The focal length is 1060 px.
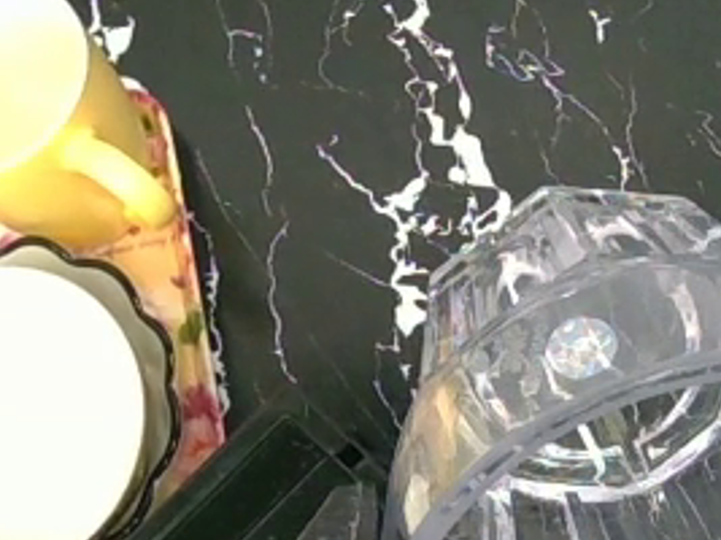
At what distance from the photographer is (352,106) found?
48.0 centimetres

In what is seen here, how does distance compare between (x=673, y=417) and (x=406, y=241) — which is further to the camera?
(x=406, y=241)

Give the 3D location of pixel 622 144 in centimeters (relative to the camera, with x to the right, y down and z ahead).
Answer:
(11.2, -5.3, 45.2)

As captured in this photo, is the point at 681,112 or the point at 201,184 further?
the point at 201,184

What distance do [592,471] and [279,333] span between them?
0.28 m

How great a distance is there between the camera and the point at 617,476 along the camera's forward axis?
0.18m

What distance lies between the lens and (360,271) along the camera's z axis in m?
0.45

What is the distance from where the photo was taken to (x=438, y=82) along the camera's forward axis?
47.6cm

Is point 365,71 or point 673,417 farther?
point 365,71

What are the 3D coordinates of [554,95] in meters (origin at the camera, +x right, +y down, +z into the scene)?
(0.085, -0.075, 0.464)

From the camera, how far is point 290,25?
498 mm

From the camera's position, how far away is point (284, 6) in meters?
0.50

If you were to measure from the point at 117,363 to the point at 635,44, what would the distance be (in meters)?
0.26

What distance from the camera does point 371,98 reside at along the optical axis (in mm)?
479

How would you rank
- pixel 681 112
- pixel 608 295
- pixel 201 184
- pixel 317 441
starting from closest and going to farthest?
pixel 608 295
pixel 317 441
pixel 681 112
pixel 201 184

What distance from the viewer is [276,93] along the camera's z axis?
0.49 m

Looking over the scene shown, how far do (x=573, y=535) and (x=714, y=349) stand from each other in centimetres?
7.3

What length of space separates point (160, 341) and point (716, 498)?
0.28 metres

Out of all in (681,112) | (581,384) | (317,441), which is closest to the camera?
(581,384)

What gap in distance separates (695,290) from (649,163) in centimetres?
33.4

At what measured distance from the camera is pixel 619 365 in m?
0.11

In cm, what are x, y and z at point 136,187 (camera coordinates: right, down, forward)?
(-7.8, -2.8, 37.8)

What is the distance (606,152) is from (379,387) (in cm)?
13.9
